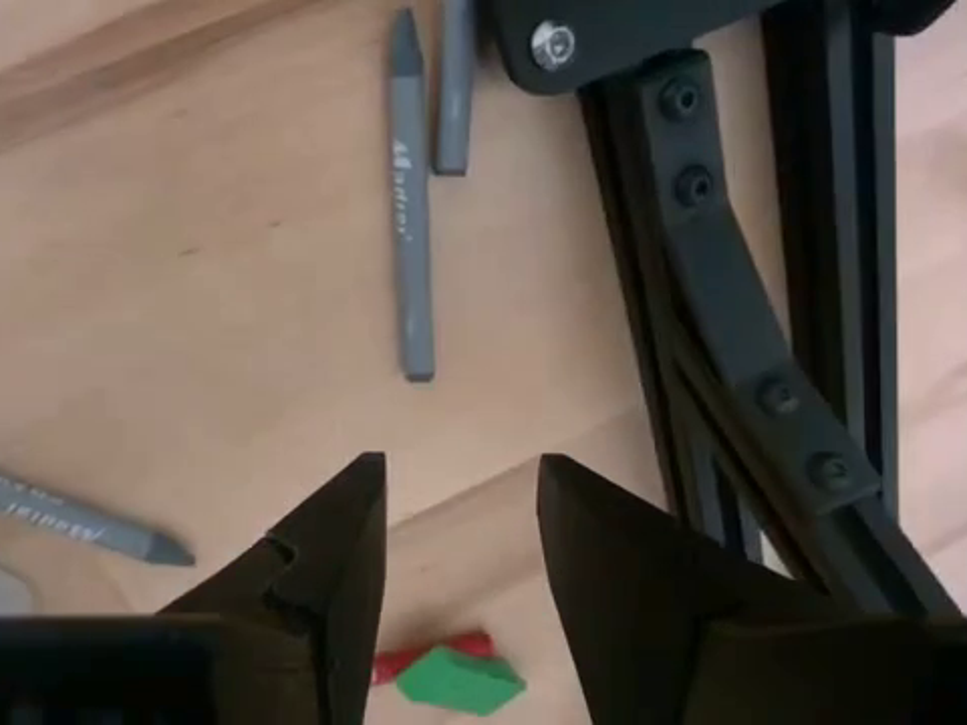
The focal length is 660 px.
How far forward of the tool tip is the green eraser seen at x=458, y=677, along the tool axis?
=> Roughly 66 millimeters
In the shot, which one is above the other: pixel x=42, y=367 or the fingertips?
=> Pixel x=42, y=367
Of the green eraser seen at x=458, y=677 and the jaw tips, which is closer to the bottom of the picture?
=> The green eraser seen at x=458, y=677
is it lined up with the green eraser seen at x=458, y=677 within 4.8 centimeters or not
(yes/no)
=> No
